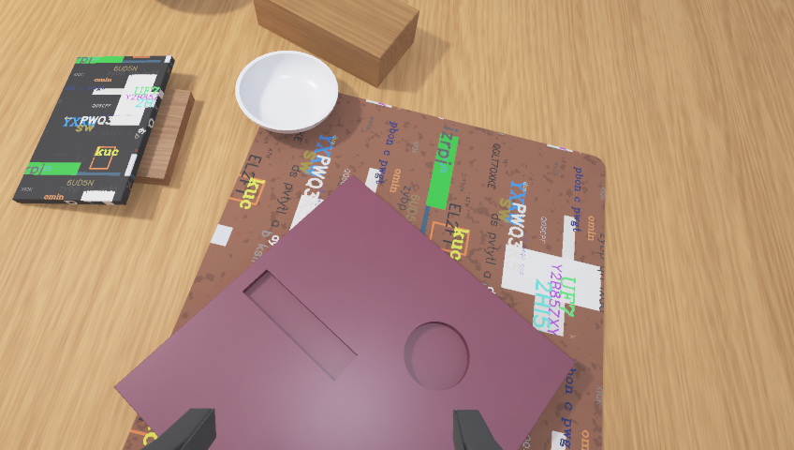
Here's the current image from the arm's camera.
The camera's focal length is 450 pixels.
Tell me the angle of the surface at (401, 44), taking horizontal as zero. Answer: About 90°
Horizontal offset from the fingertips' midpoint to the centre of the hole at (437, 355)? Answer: About 0.074m
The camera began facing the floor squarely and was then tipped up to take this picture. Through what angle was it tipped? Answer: About 25°
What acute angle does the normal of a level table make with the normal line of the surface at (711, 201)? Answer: About 0°
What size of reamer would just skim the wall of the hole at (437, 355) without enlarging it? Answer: About 0.043m
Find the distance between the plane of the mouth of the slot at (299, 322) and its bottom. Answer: About 0.005m
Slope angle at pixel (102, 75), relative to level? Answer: About 10°
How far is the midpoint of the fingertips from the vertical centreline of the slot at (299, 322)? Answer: About 0.066m
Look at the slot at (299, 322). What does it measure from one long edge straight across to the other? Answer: About 0.021m
